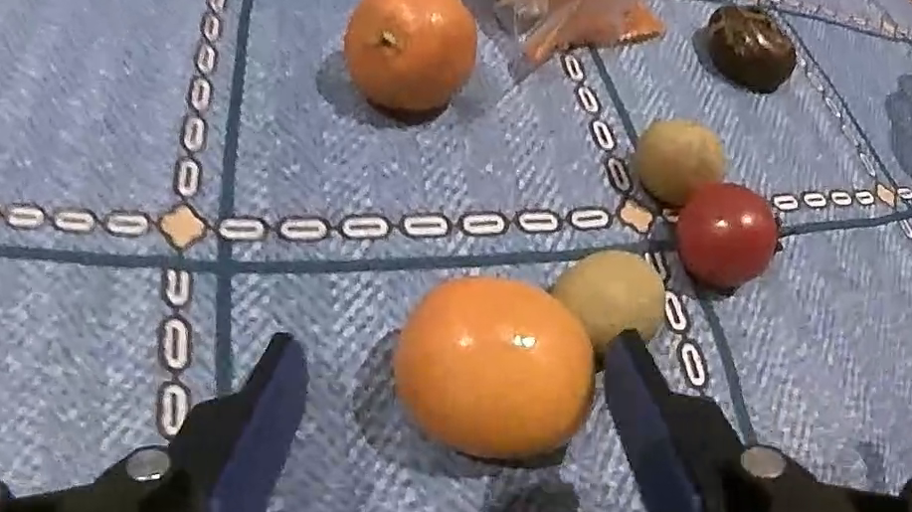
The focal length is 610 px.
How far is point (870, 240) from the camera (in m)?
0.191
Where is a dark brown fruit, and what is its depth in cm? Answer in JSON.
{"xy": [751, 51], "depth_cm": 22.4}
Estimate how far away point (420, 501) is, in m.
0.116
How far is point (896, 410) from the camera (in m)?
0.145
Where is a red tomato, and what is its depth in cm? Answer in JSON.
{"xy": [729, 231], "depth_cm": 15.3}
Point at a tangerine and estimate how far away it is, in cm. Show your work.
Position in the image: (491, 356)
Endpoints: (394, 368), (593, 368)
Size in pixels = 593 - 394 = 199 px
Physical size ~ 3.9 cm
Distance from the camera = focal length * physical size / size in pixels = 610 * 3.9 / 199 = 12.0 cm
